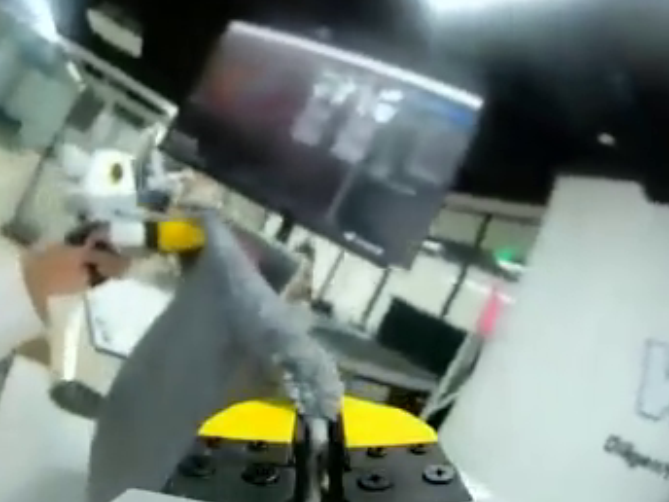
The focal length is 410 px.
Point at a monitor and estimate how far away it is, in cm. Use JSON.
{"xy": [341, 141], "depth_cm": 74.6}
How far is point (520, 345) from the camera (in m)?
2.529
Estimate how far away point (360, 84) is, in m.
0.757
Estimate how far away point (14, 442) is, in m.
0.344
